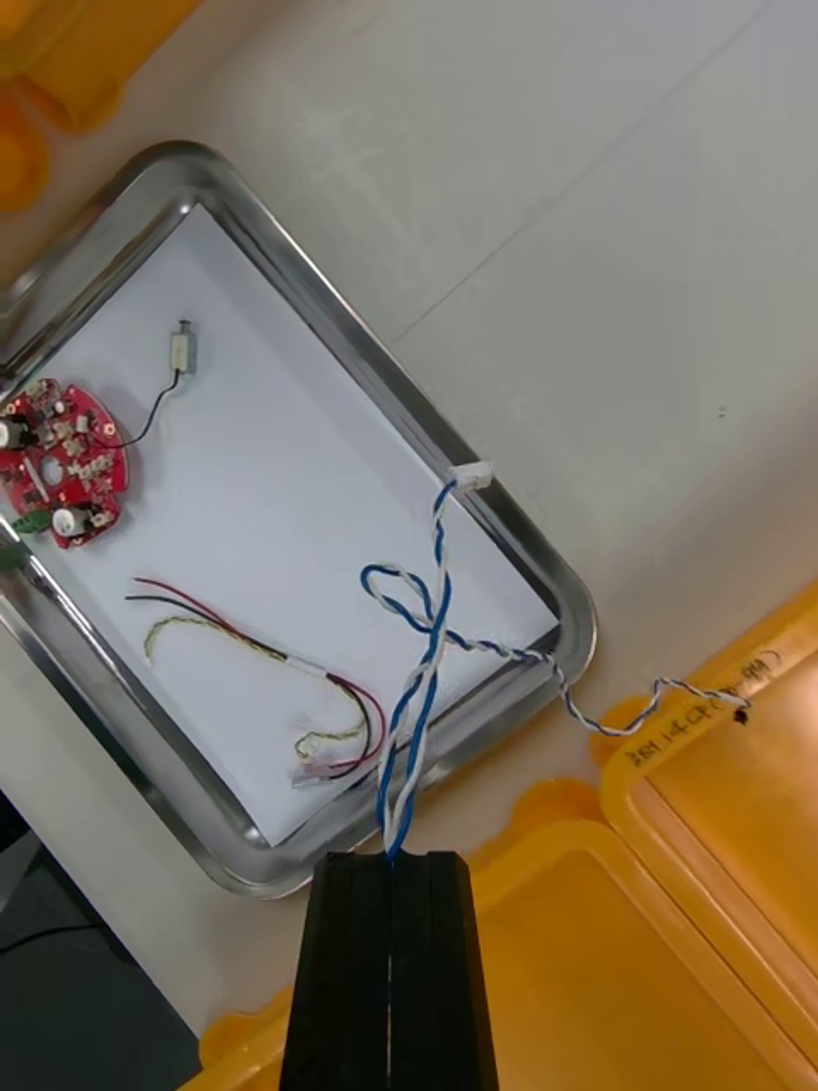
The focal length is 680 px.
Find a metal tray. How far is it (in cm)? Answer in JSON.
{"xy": [123, 225], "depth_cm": 35.4}
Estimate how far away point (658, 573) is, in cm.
35.0
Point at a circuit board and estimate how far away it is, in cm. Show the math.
Pixel: (69, 464)
Edges: (63, 392), (63, 548)
Size in pixels = 548 − 392 = 156 px
True size ≈ 8.8 cm
Distance = focal length × true size / size in pixels = 680 × 8.8 / 156 = 38.4 cm
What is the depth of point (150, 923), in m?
0.409
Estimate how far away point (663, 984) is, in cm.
36.5
